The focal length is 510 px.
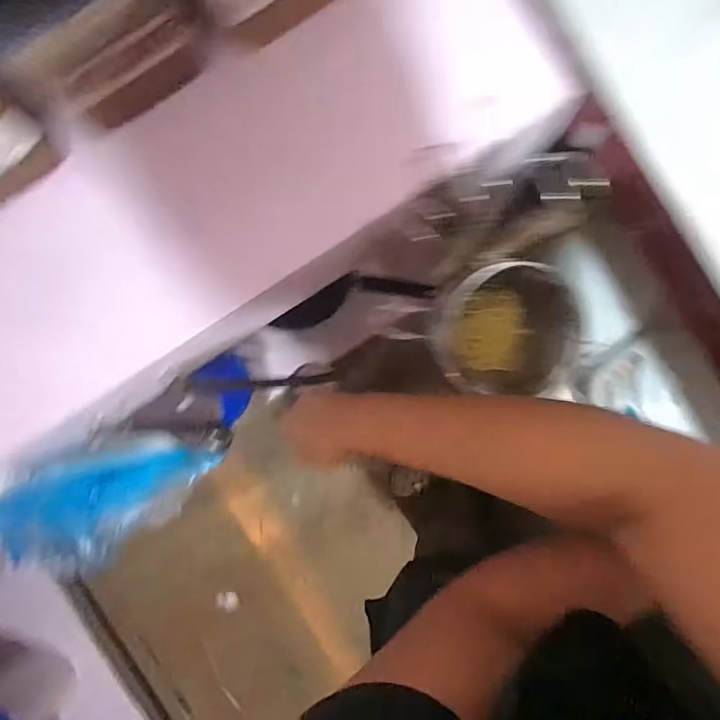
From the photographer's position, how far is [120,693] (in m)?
1.23

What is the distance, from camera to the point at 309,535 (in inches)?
49.26

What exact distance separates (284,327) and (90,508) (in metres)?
0.68

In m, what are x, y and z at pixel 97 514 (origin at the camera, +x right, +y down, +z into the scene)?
(-0.259, 0.158, 0.519)

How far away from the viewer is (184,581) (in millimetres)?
1308

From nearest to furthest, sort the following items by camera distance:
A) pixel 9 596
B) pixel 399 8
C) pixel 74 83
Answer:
pixel 74 83
pixel 399 8
pixel 9 596

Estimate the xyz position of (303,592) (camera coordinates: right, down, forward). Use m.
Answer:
(-0.140, 0.607, 1.291)

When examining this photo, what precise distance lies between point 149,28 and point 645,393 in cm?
79.4

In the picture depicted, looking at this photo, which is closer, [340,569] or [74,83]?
[74,83]

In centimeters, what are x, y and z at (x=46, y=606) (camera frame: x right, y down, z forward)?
(-67.4, 54.2, 111.9)

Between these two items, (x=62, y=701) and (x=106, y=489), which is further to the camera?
(x=62, y=701)

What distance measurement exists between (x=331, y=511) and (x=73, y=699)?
72.2 cm

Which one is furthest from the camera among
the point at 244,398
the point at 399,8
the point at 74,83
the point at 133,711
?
the point at 133,711

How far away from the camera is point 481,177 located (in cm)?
38.3

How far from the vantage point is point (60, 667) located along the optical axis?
1.16 m

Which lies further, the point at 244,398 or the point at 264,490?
the point at 264,490

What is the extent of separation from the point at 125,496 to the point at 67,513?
6.8cm

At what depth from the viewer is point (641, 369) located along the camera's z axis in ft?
2.64

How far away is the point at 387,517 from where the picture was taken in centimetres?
120.6

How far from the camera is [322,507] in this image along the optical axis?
122.3cm

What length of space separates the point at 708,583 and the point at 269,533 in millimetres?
1167

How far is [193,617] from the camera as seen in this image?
1313 mm

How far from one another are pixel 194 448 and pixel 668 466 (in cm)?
54.9
